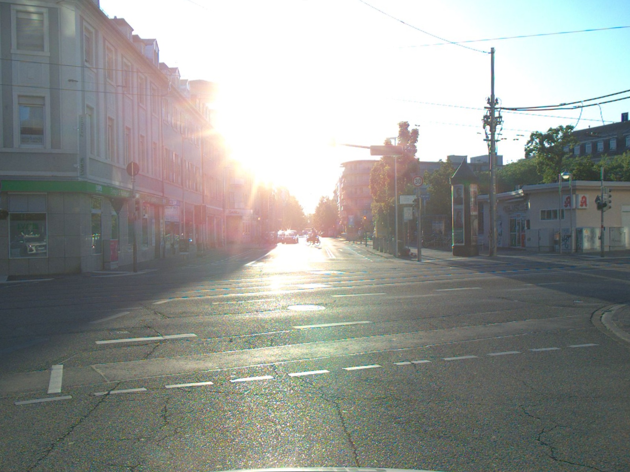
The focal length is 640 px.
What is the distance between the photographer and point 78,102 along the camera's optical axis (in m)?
26.7

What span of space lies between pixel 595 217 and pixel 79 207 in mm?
29391

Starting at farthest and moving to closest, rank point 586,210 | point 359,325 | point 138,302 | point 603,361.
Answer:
point 586,210, point 138,302, point 359,325, point 603,361

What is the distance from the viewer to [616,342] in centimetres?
899

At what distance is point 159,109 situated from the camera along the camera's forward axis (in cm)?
4106

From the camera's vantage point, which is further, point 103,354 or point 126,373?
point 103,354

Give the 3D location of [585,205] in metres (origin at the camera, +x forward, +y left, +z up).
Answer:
(38.10, -16.09, 1.72)

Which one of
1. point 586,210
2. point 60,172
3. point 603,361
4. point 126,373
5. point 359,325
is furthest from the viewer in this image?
point 586,210

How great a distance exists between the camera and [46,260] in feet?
85.3

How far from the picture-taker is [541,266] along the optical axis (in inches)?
956

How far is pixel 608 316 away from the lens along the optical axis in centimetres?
1147

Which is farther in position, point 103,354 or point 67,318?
point 67,318

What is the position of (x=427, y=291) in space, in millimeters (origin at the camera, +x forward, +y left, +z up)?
(15804, -2776, -1307)

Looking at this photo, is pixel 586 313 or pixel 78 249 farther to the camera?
pixel 78 249

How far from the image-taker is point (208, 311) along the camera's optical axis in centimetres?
1238

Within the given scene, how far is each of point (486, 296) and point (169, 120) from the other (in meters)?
33.5

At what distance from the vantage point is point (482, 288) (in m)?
16.4

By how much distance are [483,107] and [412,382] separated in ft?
101

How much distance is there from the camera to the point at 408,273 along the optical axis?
869 inches

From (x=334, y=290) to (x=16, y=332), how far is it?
8.13 metres

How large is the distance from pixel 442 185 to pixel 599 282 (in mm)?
43022

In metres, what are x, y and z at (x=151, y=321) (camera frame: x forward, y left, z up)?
(11.17, 2.89, -1.45)

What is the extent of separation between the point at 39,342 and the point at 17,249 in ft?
59.5
